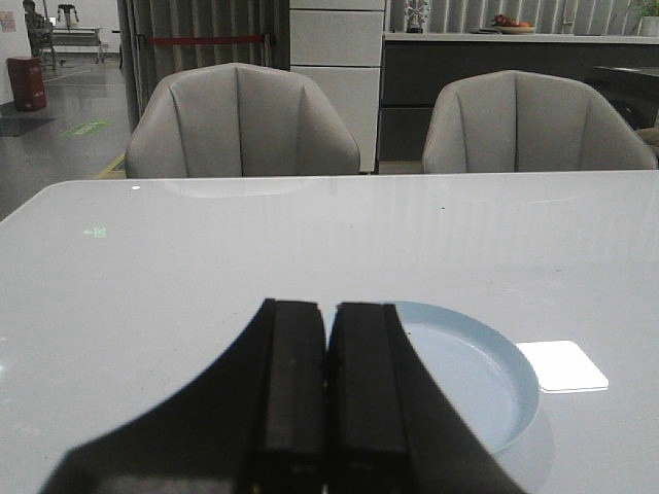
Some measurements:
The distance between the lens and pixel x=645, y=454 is 328 mm.
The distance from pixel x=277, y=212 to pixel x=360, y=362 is 651 mm.
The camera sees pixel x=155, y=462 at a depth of 63 mm.
